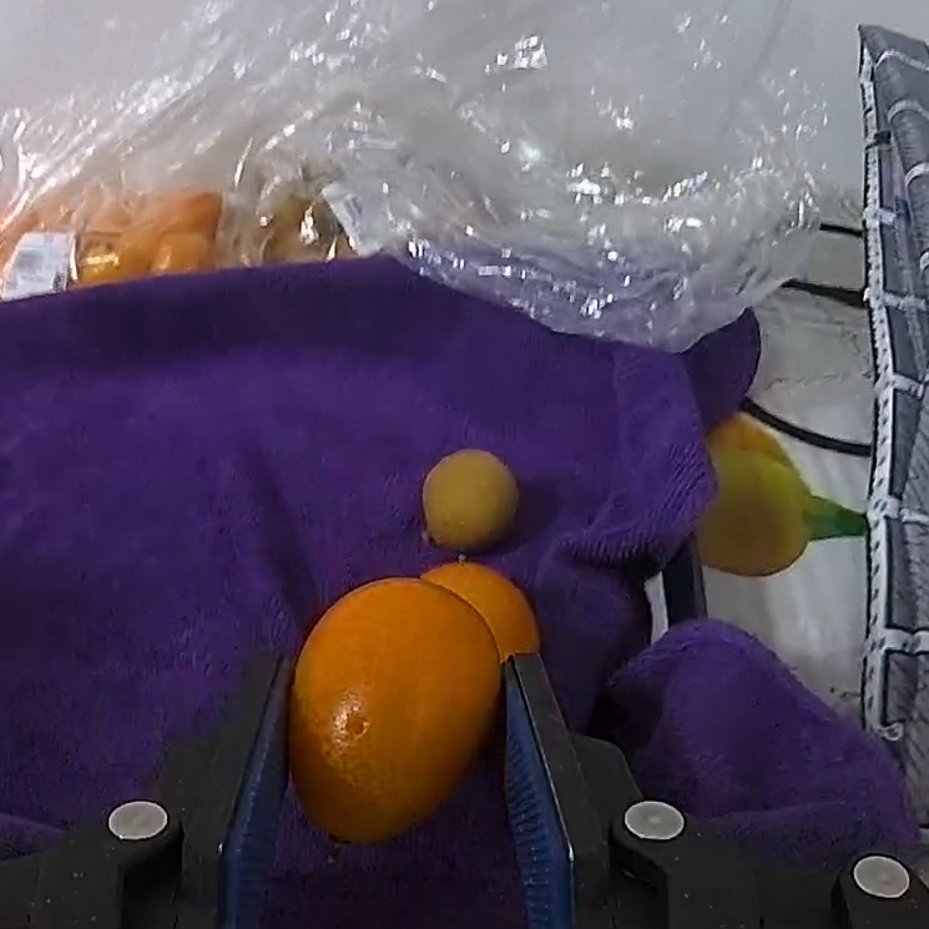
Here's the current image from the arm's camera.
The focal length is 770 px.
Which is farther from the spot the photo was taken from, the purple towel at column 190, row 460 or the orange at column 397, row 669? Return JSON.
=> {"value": "purple towel"}
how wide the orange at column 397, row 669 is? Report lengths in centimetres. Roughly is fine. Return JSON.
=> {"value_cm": 3}
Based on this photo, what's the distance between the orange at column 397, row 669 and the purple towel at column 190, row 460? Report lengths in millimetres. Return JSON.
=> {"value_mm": 153}
